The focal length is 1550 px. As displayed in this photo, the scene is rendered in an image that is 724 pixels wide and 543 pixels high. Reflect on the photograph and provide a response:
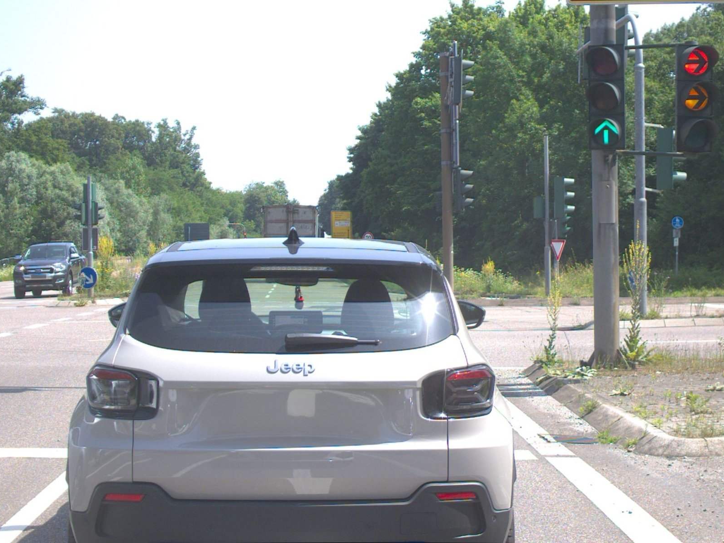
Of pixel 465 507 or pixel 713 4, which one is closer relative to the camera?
pixel 465 507

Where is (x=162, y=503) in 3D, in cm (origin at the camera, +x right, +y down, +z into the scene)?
(-71, 82, 555)

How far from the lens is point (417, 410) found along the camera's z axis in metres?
5.60

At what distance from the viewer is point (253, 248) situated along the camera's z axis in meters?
6.82

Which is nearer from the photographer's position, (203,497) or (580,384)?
(203,497)

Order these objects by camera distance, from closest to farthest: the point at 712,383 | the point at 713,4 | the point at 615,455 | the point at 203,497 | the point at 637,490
the point at 203,497, the point at 637,490, the point at 615,455, the point at 712,383, the point at 713,4

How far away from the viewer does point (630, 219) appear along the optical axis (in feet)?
214

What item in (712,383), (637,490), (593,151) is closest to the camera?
(637,490)

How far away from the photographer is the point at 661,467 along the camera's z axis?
10739mm

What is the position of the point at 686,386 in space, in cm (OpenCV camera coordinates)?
(315, 111, 1507)

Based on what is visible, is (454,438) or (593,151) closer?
(454,438)

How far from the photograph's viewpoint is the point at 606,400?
1383 centimetres

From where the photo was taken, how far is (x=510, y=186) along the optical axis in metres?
71.9

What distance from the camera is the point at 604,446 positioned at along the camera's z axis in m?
12.0

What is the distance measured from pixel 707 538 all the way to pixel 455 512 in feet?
9.90

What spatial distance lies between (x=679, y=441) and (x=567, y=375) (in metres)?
5.15

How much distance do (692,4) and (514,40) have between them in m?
54.4

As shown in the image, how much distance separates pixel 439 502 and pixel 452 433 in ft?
0.81

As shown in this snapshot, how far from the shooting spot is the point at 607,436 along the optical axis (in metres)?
12.6

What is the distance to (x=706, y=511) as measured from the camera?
8.93 meters

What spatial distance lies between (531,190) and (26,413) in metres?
54.7

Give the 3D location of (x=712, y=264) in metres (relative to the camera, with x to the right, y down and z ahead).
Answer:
(12.99, -0.27, 57.55)

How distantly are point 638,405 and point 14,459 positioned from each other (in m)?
5.54
